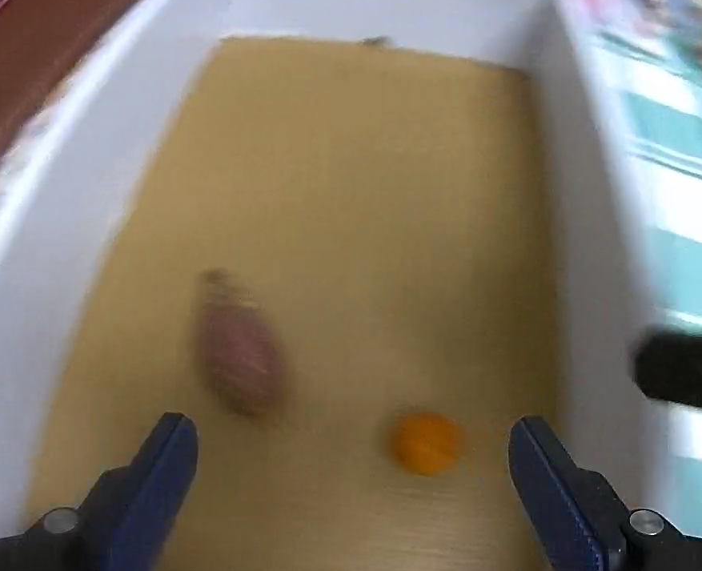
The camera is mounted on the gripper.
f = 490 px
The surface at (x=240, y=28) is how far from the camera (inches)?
15.9
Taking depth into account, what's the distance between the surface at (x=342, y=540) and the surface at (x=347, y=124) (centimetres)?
27.6
